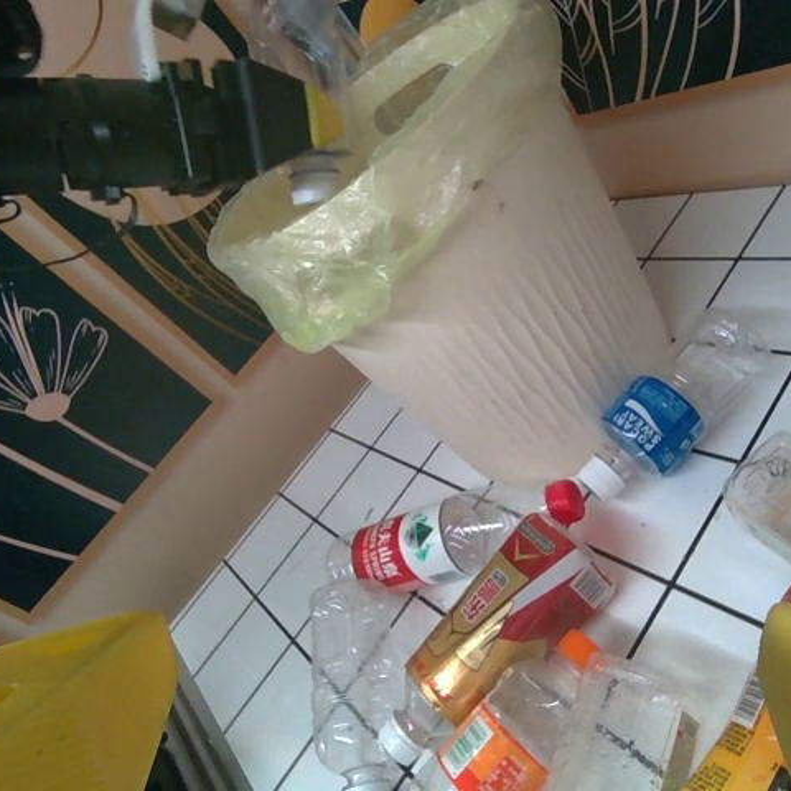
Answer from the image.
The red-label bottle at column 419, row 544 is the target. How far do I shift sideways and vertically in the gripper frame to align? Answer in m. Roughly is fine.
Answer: Move the gripper 0.03 m left and 0.25 m down.
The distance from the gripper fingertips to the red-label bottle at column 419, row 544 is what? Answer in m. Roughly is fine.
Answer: Looks like 0.42 m.
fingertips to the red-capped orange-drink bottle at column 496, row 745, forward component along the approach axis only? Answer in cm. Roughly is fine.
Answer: 17 cm along the approach axis.
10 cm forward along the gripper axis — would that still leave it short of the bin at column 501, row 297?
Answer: yes
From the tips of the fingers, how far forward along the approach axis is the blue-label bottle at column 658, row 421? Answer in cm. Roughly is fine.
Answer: Something like 32 cm.
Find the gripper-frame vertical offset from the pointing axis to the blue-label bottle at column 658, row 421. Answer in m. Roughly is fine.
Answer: The gripper should go 0.14 m down.
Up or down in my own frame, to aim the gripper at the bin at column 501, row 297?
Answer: In the gripper frame, the vertical direction toward the bin at column 501, row 297 is down.
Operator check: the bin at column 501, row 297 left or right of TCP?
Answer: Pretty sure it's right.
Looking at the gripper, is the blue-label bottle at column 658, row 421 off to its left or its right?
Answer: Right for the blue-label bottle at column 658, row 421.
